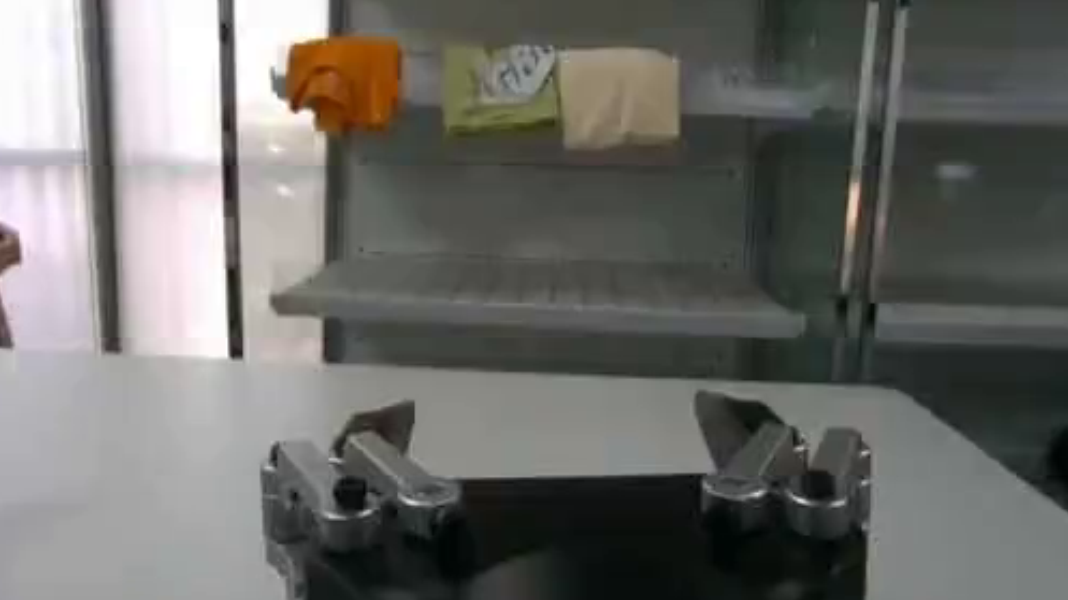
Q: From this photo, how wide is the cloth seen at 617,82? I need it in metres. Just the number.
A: 0.186
